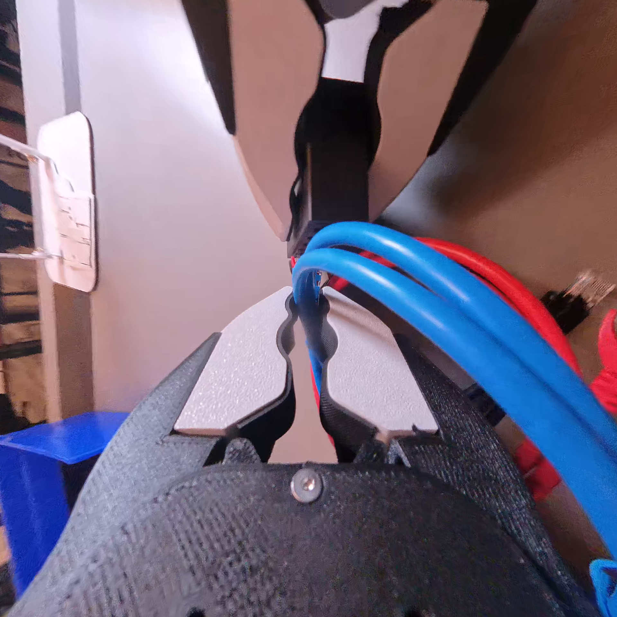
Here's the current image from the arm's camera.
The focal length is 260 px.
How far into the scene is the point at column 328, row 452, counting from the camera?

19.8 cm

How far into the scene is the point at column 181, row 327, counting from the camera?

27.2 cm

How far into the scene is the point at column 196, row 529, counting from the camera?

4.4 cm

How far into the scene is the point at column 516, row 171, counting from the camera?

12.7 cm

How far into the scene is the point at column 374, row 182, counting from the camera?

10.9 cm

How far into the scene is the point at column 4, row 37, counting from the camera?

126.2 cm

